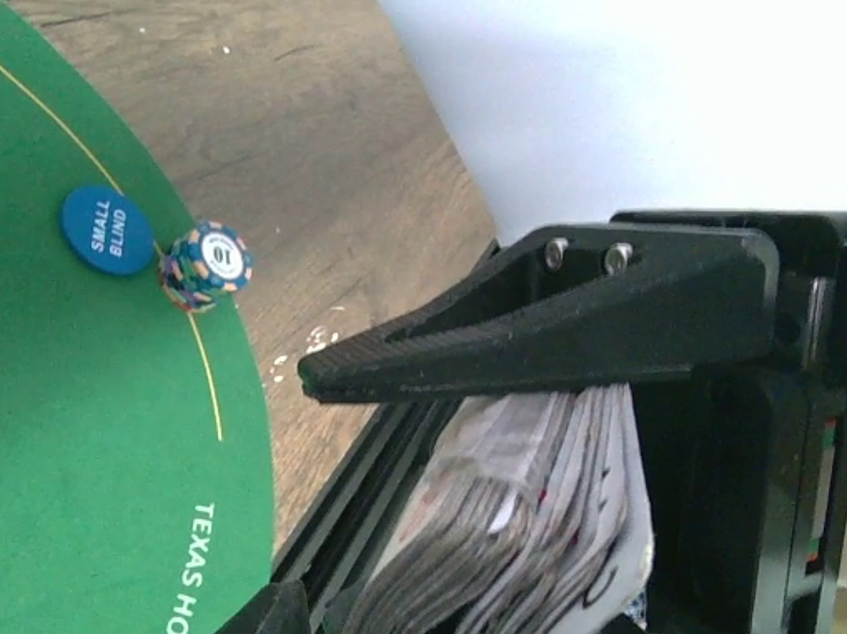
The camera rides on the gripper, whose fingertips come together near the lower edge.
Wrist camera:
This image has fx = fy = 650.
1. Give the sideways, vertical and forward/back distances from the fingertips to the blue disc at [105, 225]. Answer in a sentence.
Move the gripper 0.166m to the left, 0.004m up and 0.267m forward.
